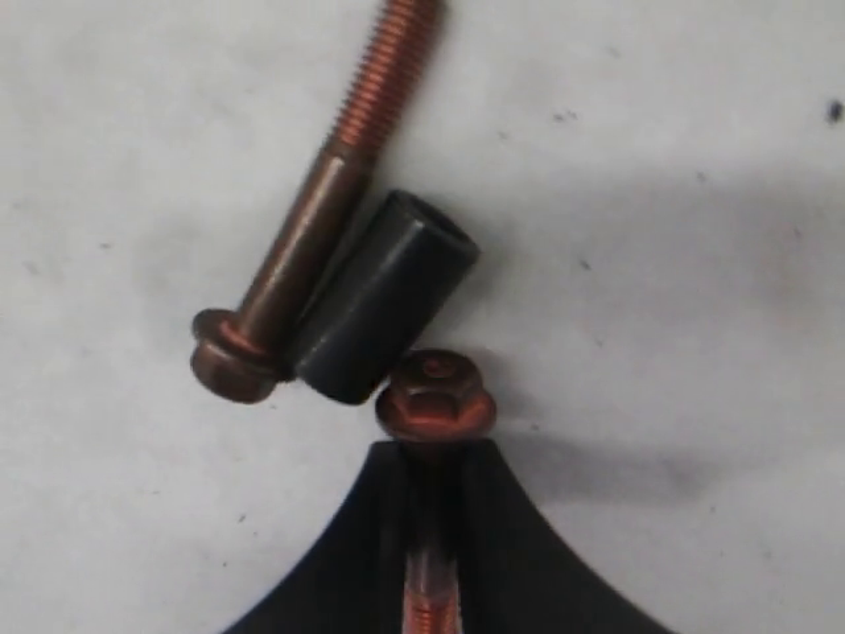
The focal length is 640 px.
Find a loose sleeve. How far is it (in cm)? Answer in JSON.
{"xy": [383, 297], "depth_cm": 10.1}
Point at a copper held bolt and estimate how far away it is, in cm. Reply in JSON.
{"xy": [436, 398], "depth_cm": 10.4}
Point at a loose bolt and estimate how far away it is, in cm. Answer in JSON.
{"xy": [310, 225], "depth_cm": 10.5}
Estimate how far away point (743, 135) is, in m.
0.107
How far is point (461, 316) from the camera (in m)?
0.121
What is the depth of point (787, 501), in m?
0.127
